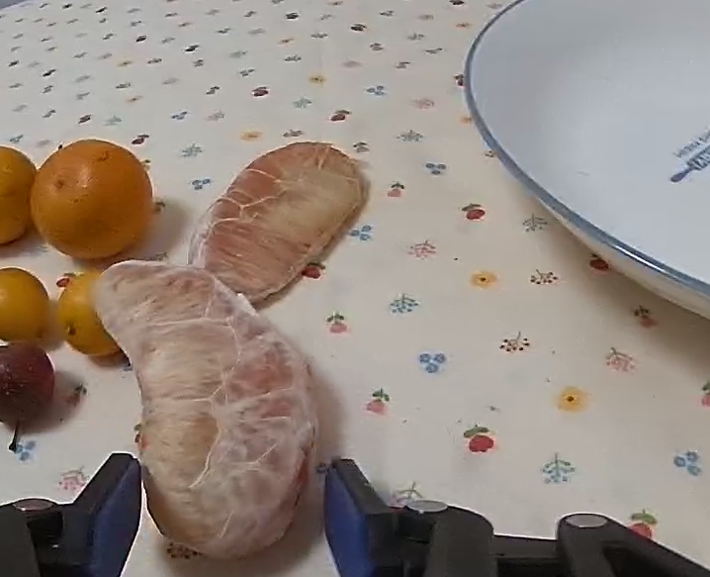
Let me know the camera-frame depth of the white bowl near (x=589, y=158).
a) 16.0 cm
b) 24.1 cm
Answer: b
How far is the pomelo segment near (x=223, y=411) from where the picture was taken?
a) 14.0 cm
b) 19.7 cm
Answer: a
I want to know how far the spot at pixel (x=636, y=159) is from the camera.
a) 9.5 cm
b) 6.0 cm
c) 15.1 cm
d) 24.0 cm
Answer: d
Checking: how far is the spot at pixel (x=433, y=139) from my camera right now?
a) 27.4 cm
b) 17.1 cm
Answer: a
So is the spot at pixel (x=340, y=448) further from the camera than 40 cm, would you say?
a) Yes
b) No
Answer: b
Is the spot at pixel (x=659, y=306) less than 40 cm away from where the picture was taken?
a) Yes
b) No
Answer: a
